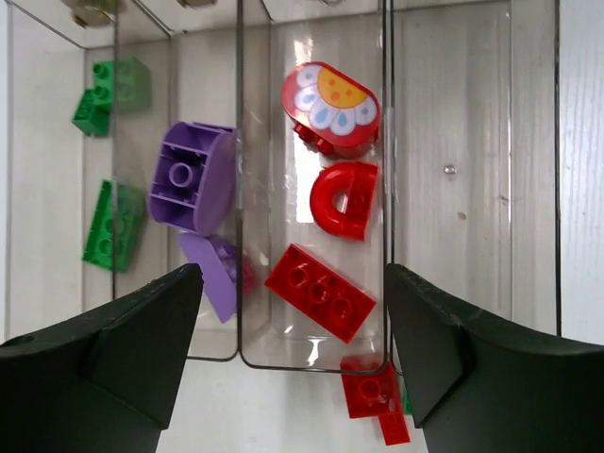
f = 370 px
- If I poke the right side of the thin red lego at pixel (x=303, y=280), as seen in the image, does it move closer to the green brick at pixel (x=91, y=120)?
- Yes
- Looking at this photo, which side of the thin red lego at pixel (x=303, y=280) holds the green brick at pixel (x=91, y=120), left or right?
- Left
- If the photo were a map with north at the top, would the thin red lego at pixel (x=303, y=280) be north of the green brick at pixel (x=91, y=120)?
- No
